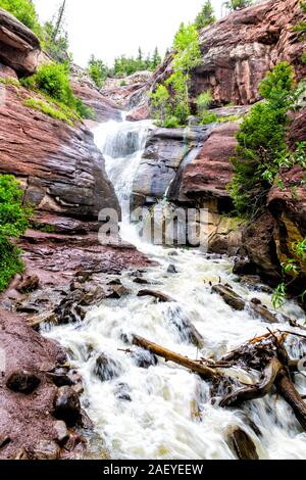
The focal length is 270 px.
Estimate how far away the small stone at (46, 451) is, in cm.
285.7
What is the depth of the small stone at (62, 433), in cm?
313.3
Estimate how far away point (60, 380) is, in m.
3.979
